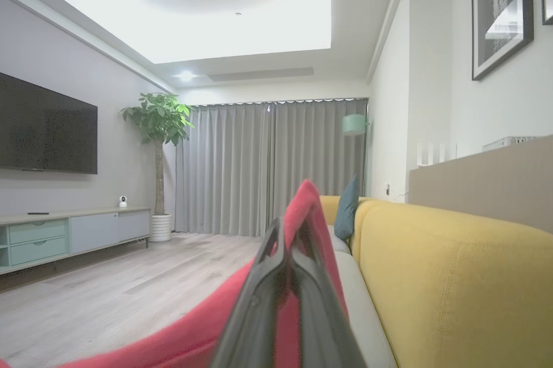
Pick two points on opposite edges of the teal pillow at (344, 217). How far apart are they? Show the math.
Physical size: about 44.8 cm
Edges: (342, 239), (350, 181)
Size in the image = sqrt((350 - 342)^2 + (239 - 181)^2) = 59 px
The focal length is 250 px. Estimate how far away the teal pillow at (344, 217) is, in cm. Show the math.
Distance from the camera = focal length * physical size / size in the image = 250 * 44.8 / 59 = 189.8 cm
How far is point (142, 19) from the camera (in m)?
2.590
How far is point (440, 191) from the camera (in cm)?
118.5
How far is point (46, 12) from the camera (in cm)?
207.2
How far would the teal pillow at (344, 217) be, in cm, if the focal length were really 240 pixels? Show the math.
Distance from the camera = focal length * physical size / size in the image = 240 * 44.8 / 59 = 182.2 cm
